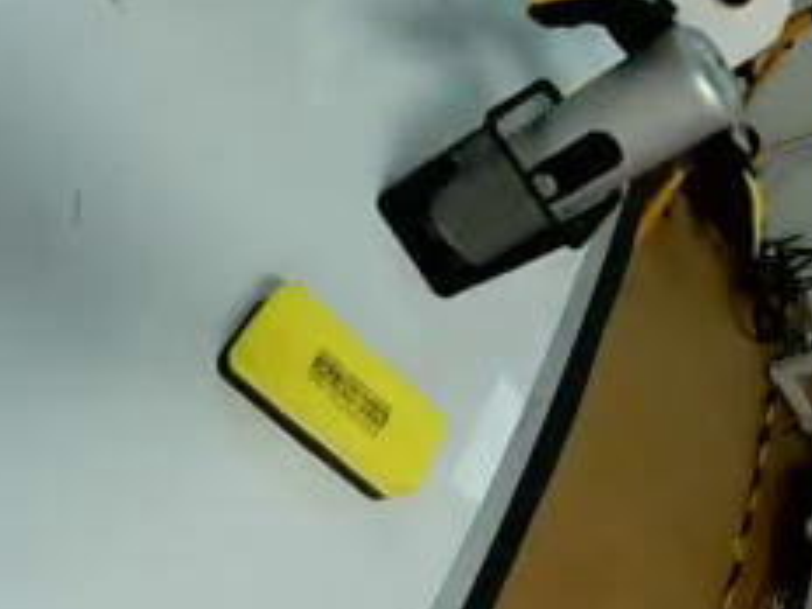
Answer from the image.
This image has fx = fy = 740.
The depth at the yellow eraser at 295,362 is 32.8 centimetres.
